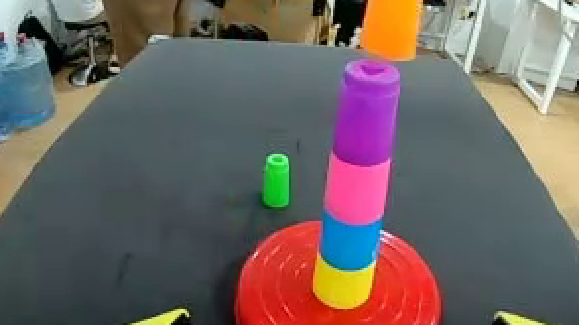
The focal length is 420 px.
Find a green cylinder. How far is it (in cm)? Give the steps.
Pixel: (276, 180)
Edges: (276, 152), (276, 207)
Size in the image = 207 - 152 = 55 px
Physical size: about 5.8 cm
Depth = focal length * physical size / size in the image = 420 * 5.8 / 55 = 44.3 cm
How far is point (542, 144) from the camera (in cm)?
210.0
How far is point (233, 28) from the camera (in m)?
1.62
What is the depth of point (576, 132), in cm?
231.0
